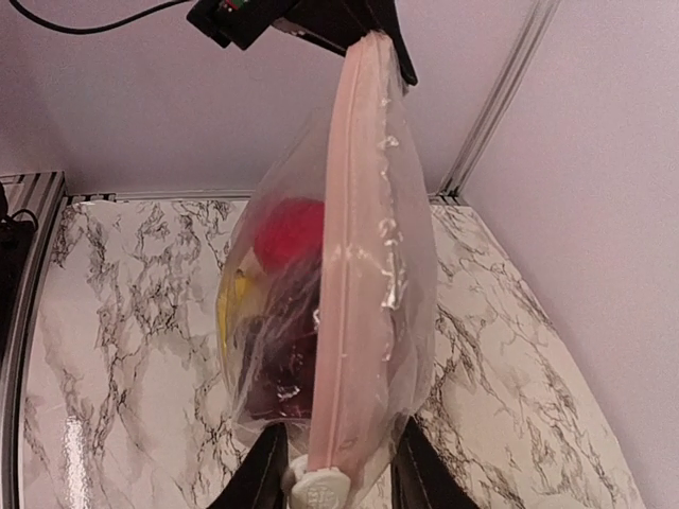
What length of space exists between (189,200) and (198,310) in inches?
7.33

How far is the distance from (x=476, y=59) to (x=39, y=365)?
73.3 cm

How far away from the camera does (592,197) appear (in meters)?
0.454

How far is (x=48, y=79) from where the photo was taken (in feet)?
1.168

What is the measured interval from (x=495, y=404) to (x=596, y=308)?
0.777ft

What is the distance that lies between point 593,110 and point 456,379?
447 millimetres

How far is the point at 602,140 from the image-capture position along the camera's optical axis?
42.6 centimetres

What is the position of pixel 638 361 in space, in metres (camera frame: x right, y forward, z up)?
(0.437, 0.376, -0.155)

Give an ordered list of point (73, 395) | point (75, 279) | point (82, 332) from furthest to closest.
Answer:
point (75, 279) > point (82, 332) > point (73, 395)

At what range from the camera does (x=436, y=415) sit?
358 mm

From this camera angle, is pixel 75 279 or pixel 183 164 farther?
pixel 183 164

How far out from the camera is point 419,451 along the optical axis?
0.069 m

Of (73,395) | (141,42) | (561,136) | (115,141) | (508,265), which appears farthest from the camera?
(508,265)

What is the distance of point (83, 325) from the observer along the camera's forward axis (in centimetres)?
31.8

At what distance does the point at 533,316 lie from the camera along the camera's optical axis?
509 mm

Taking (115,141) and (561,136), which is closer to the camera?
(115,141)

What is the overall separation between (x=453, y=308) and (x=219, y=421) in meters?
0.332

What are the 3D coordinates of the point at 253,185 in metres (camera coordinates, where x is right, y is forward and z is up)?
(-0.129, 0.594, 0.111)

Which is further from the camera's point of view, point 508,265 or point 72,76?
point 508,265

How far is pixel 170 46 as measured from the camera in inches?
15.45

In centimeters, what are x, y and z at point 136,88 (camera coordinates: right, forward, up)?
(-26.5, 41.7, 22.3)

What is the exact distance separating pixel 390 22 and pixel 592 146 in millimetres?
487

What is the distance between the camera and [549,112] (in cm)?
50.9
